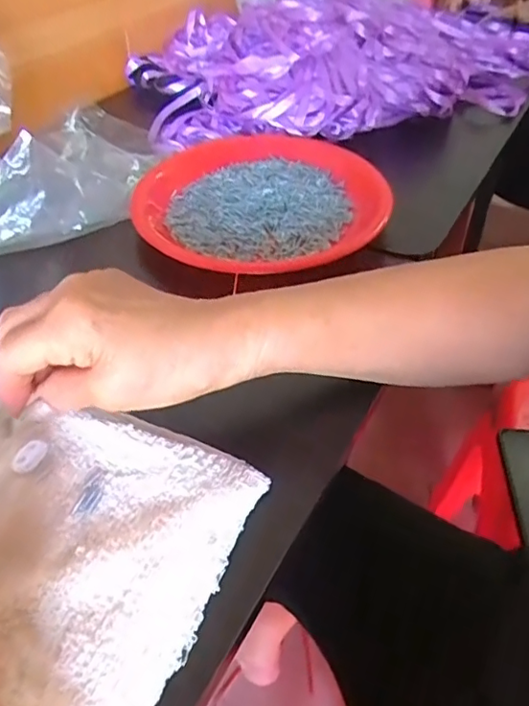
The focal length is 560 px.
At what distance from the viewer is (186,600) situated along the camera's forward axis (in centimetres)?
26.2

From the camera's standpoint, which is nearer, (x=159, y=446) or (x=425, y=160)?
(x=159, y=446)

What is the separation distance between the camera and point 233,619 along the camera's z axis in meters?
0.273

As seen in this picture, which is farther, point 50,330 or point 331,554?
point 331,554

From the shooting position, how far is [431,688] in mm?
427

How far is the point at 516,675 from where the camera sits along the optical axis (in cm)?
39.8

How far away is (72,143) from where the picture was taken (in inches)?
22.44

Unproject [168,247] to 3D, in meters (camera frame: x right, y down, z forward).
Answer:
(-0.079, -0.086, 0.464)

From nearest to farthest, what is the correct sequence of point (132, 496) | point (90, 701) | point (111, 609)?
point (90, 701), point (111, 609), point (132, 496)

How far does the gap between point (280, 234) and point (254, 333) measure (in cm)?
22.4

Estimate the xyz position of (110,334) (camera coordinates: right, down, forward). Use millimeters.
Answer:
(-72, -9, 265)

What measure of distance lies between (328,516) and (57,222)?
35.6cm

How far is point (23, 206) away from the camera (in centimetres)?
48.9

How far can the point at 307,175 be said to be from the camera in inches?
21.85

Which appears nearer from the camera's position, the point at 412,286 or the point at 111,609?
the point at 111,609

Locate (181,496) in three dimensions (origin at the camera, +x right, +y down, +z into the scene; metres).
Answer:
(-0.043, 0.075, 0.294)

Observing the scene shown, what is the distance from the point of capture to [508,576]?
43.7 cm

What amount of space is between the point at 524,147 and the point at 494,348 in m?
0.936

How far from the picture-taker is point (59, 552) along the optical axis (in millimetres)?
278

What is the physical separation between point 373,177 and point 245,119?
0.175m

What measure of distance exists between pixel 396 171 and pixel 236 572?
0.570 meters

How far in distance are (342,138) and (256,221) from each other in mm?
208

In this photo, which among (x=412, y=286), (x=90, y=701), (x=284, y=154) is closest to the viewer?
(x=90, y=701)
